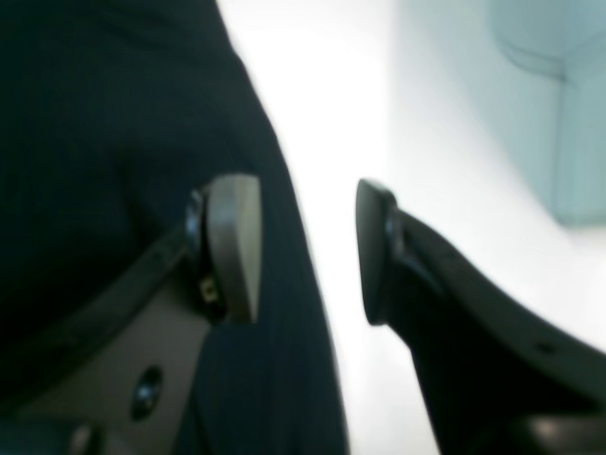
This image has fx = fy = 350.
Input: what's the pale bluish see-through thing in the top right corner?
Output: looks like a clear container
Input: Depth ordering question: the black fabric located at (59, 158) in front of point (514, 339) relative to the camera?
Output: No.
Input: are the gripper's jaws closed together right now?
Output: no, they're apart
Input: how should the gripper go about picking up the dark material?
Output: pinch it near its edge and lift slowly so it doesn't slip or bunch up.
Input: Depth reading at point (390, 335) in metres? Digits only.
Output: 0.202
